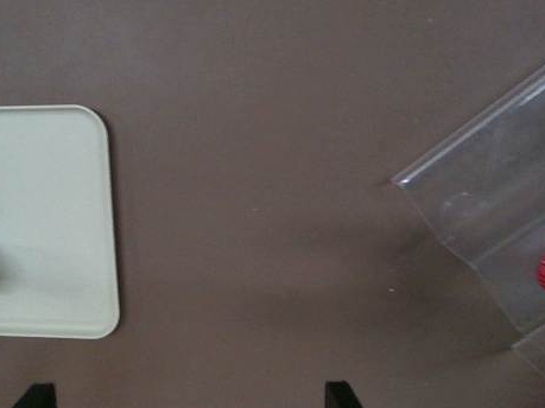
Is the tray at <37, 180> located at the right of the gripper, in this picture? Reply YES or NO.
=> NO
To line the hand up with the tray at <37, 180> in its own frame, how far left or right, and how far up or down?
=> left 19.7 centimetres, up 6.0 centimetres
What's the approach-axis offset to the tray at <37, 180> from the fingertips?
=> 36.3 centimetres
